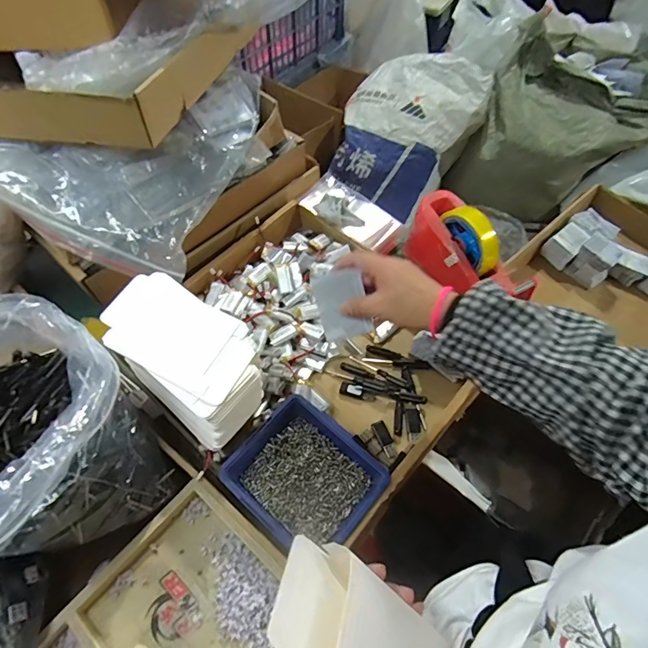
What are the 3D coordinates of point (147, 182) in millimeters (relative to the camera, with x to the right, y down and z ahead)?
(-212, -170, 520)

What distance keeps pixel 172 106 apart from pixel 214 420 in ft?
1.196

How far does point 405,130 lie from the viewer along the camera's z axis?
121.2 centimetres

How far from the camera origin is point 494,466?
1074 millimetres

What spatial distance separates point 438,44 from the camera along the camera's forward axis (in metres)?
1.892

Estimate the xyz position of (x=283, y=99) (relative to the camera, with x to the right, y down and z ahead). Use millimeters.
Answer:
(-128, -712, 1373)

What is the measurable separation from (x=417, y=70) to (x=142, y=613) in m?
1.351

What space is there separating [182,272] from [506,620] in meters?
0.443

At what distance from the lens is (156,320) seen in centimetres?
46.5

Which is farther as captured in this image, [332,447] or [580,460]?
[332,447]

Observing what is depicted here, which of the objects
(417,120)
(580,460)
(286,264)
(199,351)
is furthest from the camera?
(417,120)

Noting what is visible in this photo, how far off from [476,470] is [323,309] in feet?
2.807

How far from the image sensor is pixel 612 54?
131.9cm

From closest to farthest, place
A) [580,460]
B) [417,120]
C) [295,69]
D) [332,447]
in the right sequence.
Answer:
[580,460], [332,447], [417,120], [295,69]

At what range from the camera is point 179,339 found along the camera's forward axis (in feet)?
1.477

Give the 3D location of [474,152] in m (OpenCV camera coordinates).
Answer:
(0.448, -0.510, 1.288)

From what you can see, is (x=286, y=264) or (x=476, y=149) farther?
(x=476, y=149)

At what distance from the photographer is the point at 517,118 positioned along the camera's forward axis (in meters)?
1.192

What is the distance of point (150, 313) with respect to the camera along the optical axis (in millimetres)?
469

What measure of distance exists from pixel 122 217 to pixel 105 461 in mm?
270

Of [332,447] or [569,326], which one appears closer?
[569,326]

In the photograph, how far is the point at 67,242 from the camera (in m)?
0.479

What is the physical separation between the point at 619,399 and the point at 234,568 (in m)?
0.389
